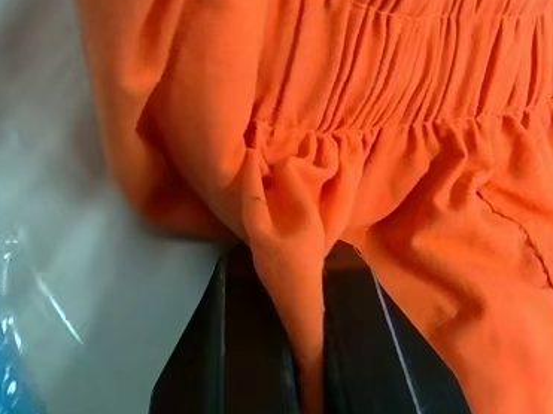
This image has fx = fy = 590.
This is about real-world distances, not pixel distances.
The point at (266, 192) and the point at (465, 301) are 0.04 metres apart.
Measured in 3D, the distance from the point at (514, 100) to the point at (117, 46) is 0.08 metres.
The point at (197, 331) has a depth from the camera of 0.06 metres.
When the point at (512, 97) and the point at (117, 46) are compared by distance to the camera, the closer is the point at (117, 46).
The picture puts the point at (370, 133) at a depth of 0.10 metres.
Along the camera's viewing axis, the point at (514, 100) is 0.12 metres out.
A string stretched from the point at (512, 97) to the point at (370, 133) would measure 0.04 metres.
